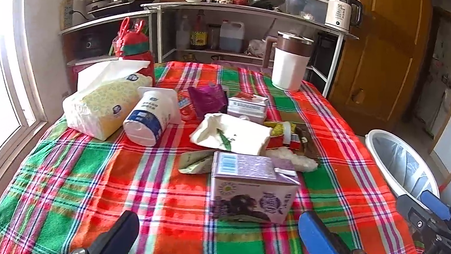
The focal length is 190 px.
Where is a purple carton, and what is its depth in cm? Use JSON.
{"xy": [252, 191], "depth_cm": 15.0}
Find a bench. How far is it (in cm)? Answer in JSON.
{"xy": [158, 191], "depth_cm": 19.4}
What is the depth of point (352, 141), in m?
0.288
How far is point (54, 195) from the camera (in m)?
0.164
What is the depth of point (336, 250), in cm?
6.8
